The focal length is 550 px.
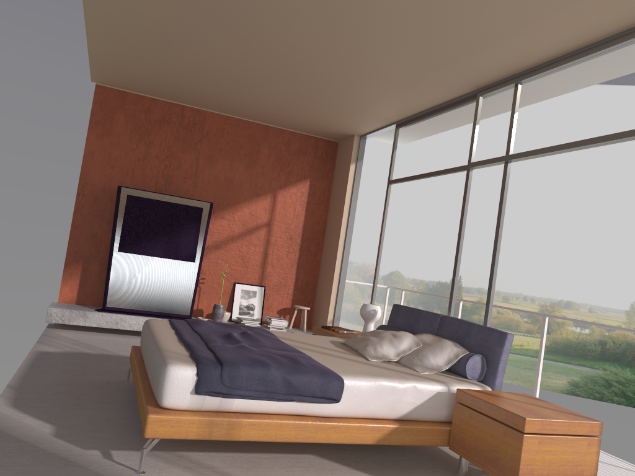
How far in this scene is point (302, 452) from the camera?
3559 mm

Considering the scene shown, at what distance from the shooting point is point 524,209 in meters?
23.1

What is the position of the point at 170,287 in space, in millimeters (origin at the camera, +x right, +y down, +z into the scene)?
(-1892, 641, 7063)

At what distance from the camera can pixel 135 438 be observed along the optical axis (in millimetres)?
3366

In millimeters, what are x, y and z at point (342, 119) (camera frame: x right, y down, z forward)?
(328, -1545, 7192)

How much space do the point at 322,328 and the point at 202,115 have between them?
3.61 m

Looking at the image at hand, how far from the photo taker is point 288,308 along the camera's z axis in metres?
8.13

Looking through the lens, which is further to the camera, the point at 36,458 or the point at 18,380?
the point at 18,380

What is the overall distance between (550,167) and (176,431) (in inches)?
902

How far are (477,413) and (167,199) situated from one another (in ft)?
16.5

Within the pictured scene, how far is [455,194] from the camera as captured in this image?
78.8ft

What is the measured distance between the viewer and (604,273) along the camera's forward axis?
21.9 m

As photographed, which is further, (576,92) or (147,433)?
(576,92)

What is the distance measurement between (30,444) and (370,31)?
3.75 m

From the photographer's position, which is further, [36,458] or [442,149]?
[442,149]

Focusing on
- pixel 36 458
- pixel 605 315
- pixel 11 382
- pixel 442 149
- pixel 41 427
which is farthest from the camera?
pixel 442 149

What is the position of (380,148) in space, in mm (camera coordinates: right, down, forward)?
(2894, -4120, 25285)

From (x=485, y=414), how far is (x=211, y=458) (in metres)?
1.63

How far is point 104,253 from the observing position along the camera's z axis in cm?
722

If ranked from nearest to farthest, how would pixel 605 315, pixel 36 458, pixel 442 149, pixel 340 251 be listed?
pixel 36 458
pixel 340 251
pixel 605 315
pixel 442 149

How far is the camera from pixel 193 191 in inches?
300

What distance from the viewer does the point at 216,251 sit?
25.4 ft

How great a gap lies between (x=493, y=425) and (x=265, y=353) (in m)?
1.44
